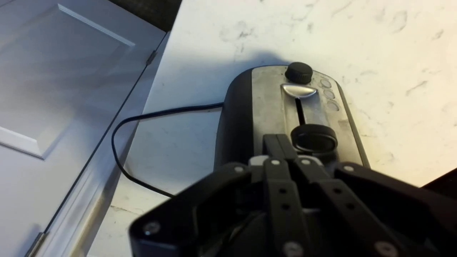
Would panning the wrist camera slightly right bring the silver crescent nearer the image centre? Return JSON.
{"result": "yes"}
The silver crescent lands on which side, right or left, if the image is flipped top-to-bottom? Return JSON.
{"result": "right"}
